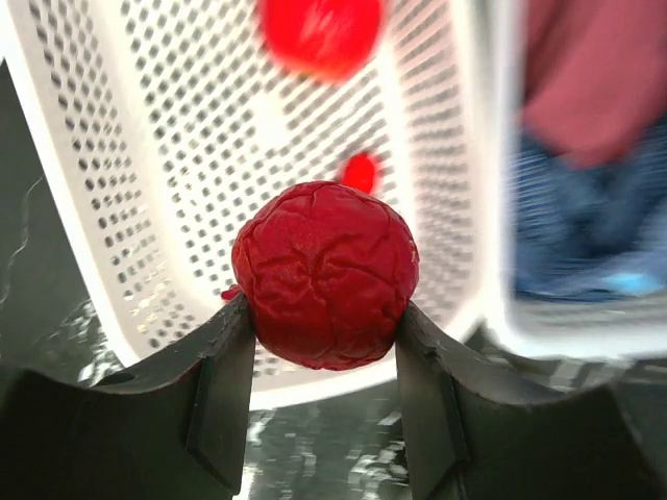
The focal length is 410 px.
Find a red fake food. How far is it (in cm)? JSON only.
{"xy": [325, 259], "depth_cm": 11.4}
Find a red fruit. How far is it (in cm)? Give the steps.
Location: (325, 39)
Endpoints: (266, 40), (376, 40)
Apparent size = 376 - 266 = 110 px
True size ≈ 6.6 cm
Depth = focal length · true size / apparent size = 410 · 6.6 / 110 = 24.6 cm
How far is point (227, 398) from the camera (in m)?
0.097
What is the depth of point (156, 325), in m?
0.276
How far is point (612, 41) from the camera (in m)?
0.228
